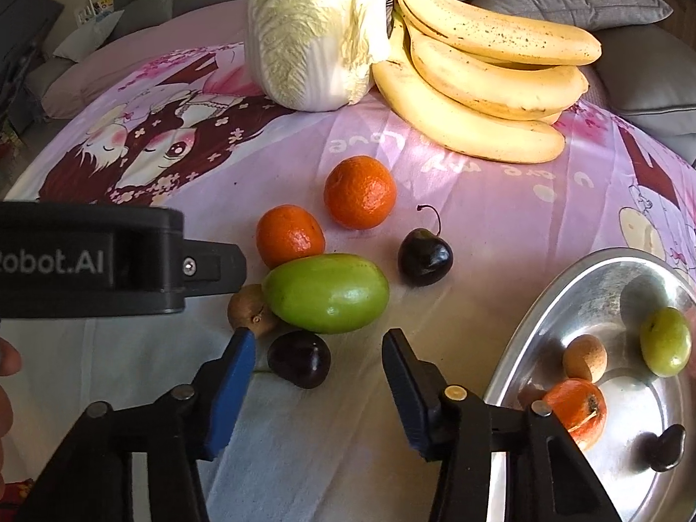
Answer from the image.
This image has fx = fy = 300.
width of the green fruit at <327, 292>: 3.3 centimeters.
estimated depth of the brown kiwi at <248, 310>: 13.3 centimeters.
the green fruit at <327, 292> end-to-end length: 5.2 centimeters.
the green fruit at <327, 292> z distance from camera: 12.1 centimeters.
